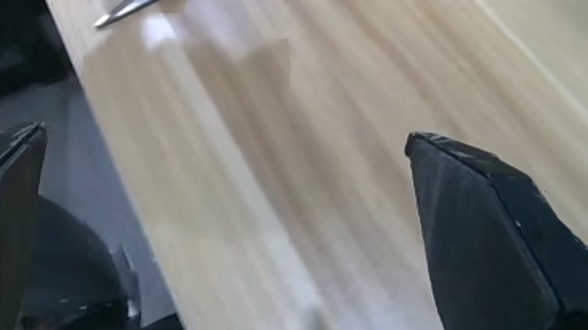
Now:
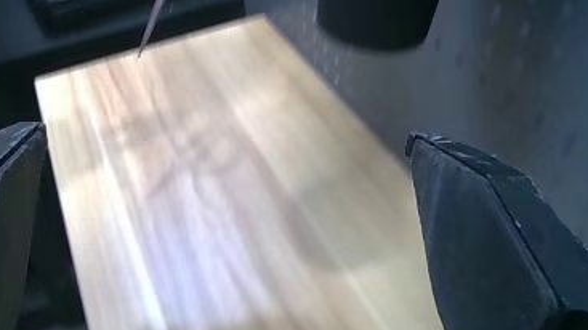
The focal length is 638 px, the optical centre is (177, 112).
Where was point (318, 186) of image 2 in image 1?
out of view
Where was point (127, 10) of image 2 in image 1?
out of view
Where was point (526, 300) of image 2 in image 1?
on the gripper
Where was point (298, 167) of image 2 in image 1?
out of view
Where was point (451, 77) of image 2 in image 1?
out of view
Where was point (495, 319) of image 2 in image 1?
on the gripper
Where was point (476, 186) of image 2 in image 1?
on the gripper
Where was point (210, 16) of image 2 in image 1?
out of view
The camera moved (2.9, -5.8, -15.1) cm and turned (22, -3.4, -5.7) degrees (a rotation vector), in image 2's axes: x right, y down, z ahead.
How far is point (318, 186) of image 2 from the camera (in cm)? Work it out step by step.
In image 1: out of view, so can't triangulate
Depth ≈ 55.1 cm
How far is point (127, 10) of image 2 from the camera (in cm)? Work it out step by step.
In image 1: out of view, so can't triangulate
Depth ≈ 109.1 cm
